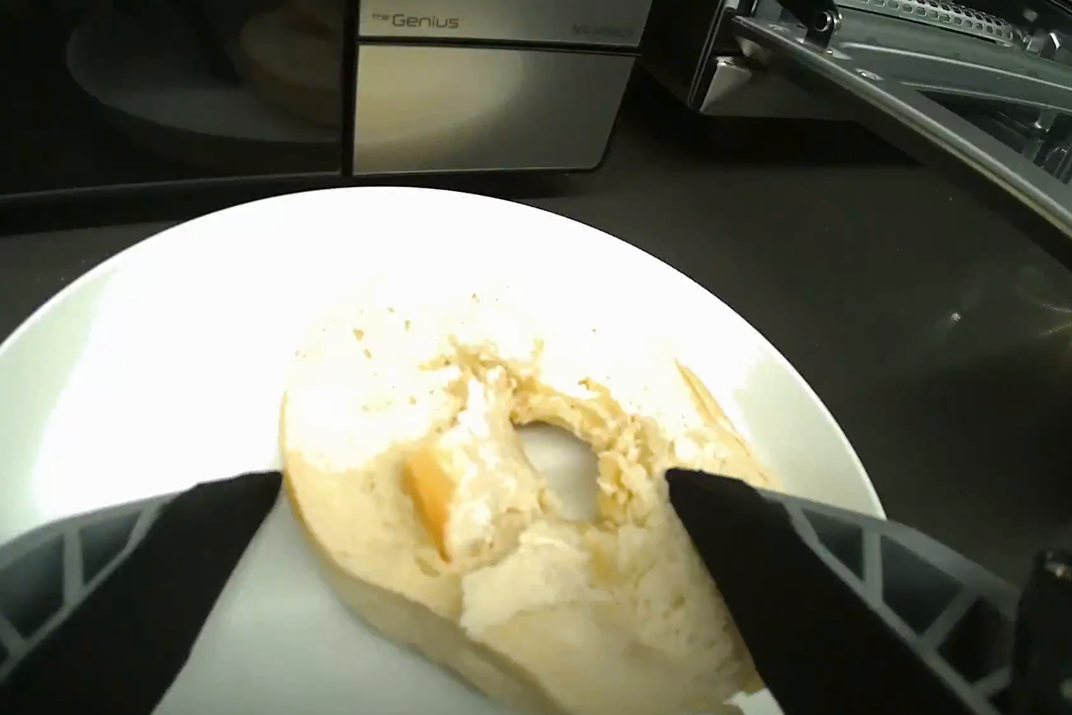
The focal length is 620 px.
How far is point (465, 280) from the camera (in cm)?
14.7
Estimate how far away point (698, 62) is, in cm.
21.5
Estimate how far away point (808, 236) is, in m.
0.23
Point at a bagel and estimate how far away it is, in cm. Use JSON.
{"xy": [441, 537], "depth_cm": 9.7}
